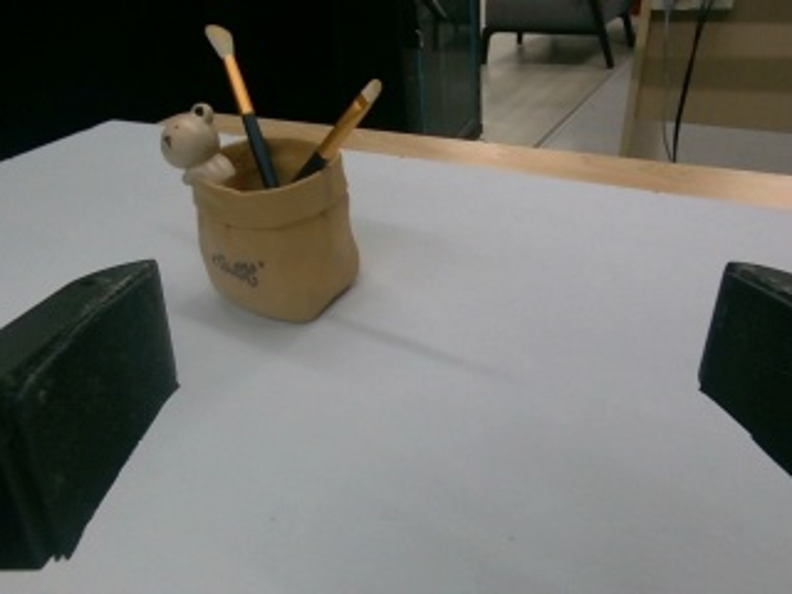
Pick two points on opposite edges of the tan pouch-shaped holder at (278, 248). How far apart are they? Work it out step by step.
Physical size ≈ 7.5 cm
Edge pixels: (201, 240), (346, 223)
Size in the image = √((346 - 201)² + (240 - 223)²) = 146 px
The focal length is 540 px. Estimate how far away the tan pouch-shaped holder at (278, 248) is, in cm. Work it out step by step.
Depth = focal length × physical size / size in the image = 540 × 7.5 / 146 = 27.7 cm
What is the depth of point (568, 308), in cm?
27.3
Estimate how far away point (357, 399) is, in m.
0.236
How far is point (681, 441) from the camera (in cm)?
20.1
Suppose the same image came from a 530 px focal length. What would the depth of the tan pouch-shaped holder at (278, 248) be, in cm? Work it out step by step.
Depth = focal length × physical size / size in the image = 530 × 7.5 / 146 = 27.2 cm
